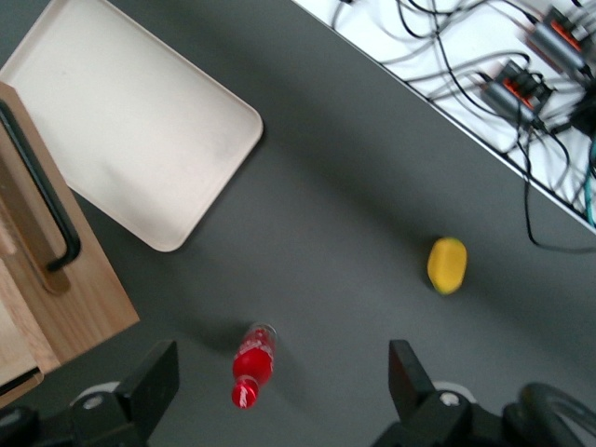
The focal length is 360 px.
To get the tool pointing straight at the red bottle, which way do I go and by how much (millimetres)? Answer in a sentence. Aiming the tool tip at the red bottle without moving forward requires 52 mm to the left and 153 mm down.
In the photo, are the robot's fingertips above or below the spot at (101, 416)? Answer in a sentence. The robot's fingertips appear above the spot at (101, 416) in the photo.
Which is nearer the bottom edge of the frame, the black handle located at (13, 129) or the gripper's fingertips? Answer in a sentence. The gripper's fingertips are closer to the bottom edge than the black handle located at (13, 129).
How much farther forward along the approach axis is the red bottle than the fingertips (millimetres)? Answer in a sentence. The remaining forward travel before the fingers are even with the red bottle is 272 mm.
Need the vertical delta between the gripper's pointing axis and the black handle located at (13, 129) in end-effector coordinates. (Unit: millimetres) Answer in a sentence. In the tool frame, the up-or-down offset from the tool line to the black handle located at (13, 129) is 113 mm up.
